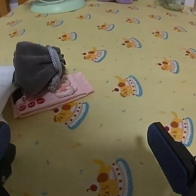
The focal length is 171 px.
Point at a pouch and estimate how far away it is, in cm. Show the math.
Position in the image: (37, 71)
Opposite edges: (38, 94), (39, 44)
Size in the image = sqrt((39 - 38)^2 + (94 - 44)^2) = 50 px
Actual size: about 5.1 cm
Distance from the camera = focal length * actual size / size in the image = 171 * 5.1 / 50 = 17.4 cm
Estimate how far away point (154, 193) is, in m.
0.099
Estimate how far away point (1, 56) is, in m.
0.267
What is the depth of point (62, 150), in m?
0.139
